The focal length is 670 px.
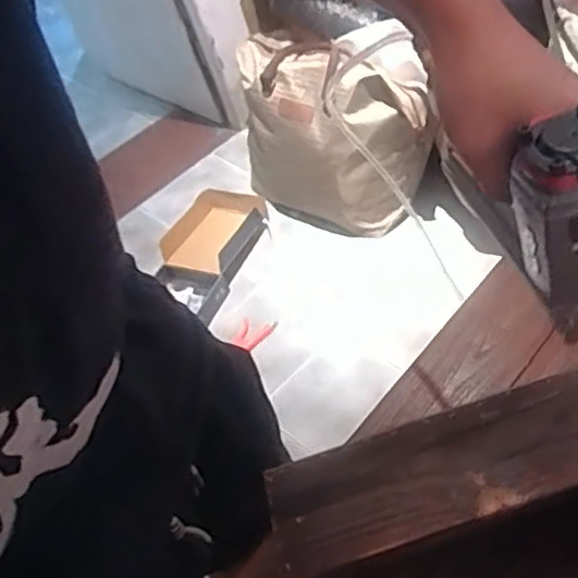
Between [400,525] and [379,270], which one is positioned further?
[379,270]

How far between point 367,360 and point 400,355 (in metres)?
0.08

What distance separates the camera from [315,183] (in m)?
1.90

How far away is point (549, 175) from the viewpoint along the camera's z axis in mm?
329

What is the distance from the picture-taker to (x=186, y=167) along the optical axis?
2.37 meters

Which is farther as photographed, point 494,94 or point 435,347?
point 435,347

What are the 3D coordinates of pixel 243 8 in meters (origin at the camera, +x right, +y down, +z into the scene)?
(-0.110, -0.845, 2.210)

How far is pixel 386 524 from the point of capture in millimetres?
423

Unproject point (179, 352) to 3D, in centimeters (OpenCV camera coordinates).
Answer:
(-8.7, 5.6, 59.7)

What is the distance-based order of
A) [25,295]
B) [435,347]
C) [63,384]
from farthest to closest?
[435,347] → [63,384] → [25,295]

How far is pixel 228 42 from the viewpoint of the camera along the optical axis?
2.20 metres

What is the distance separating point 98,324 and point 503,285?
0.47m

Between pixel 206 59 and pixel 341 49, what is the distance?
49.5 centimetres

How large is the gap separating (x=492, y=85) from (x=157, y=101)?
7.650ft

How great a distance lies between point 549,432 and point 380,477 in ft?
0.40

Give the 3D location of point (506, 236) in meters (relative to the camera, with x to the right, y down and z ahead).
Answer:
(0.169, -0.040, 0.497)

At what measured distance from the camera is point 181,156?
240.3 centimetres

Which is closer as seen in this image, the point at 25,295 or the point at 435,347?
the point at 25,295

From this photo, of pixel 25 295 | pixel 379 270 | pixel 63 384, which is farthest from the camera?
pixel 379 270

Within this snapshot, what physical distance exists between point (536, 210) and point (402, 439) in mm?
195

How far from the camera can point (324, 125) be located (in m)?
1.83

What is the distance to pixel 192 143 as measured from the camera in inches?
96.15

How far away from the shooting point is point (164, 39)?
228.4 cm
